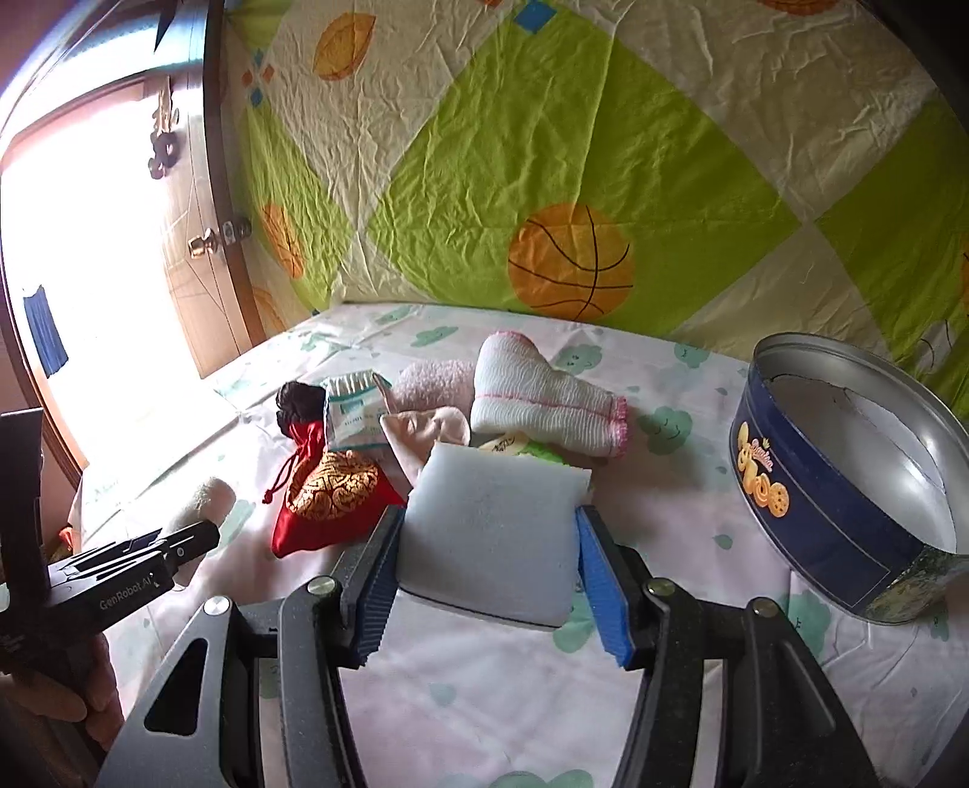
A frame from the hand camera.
Operator: check: width of the white sponge block at pixel (x=489, y=540) < 100 millimetres?
[A] Yes
[B] No
Robot: A
Operator: Estimate depth: the white sponge block at pixel (x=489, y=540).
[A] 67 millimetres
[B] 107 millimetres
Robot: B
